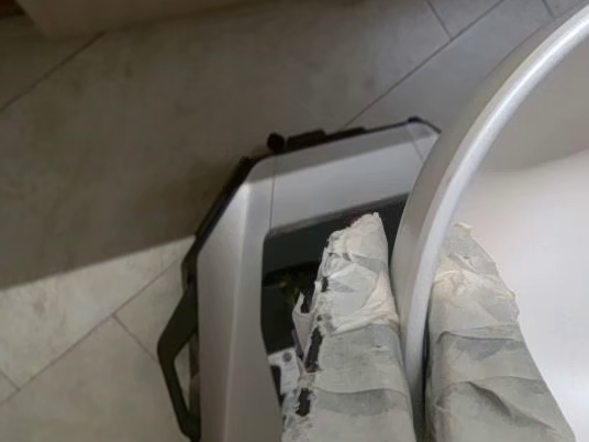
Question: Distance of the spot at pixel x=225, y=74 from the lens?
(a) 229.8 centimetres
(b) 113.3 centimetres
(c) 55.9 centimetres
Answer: (b)

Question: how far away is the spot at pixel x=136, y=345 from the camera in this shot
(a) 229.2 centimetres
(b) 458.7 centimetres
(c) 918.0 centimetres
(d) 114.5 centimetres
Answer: (d)

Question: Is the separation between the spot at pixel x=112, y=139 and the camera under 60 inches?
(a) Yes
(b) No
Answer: (a)

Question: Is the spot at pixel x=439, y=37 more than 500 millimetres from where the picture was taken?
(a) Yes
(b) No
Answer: (a)

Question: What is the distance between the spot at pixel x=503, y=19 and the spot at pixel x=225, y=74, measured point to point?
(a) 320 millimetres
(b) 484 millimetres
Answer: (b)

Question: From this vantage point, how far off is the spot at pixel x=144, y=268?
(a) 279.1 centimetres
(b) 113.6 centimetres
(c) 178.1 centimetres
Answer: (b)

